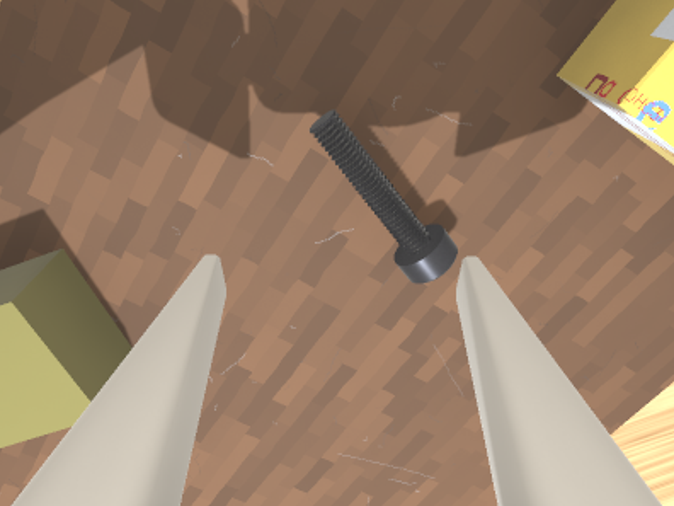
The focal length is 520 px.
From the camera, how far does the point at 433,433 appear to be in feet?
0.874

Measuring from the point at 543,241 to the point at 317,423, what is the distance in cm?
13.9

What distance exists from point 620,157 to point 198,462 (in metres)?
0.243

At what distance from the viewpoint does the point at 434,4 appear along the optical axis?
17.0 centimetres

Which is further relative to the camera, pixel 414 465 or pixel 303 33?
pixel 414 465

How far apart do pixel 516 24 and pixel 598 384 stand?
173 mm

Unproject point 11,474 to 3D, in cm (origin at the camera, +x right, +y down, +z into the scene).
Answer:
(-16.8, 11.4, 27.7)

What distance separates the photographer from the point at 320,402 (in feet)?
0.838

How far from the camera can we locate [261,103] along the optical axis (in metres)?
0.186

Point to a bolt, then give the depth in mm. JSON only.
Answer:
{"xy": [417, 242], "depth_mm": 194}

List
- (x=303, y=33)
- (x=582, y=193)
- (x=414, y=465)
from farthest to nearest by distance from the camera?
(x=414, y=465)
(x=582, y=193)
(x=303, y=33)

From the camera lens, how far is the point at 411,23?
17.3 cm

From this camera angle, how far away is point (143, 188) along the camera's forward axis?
0.201 m

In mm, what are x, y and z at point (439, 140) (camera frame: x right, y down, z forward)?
(38, -42, 193)

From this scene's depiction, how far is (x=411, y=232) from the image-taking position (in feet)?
0.634

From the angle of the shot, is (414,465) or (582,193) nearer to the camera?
(582,193)

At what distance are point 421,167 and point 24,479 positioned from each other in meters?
0.258

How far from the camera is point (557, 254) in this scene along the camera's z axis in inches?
8.54
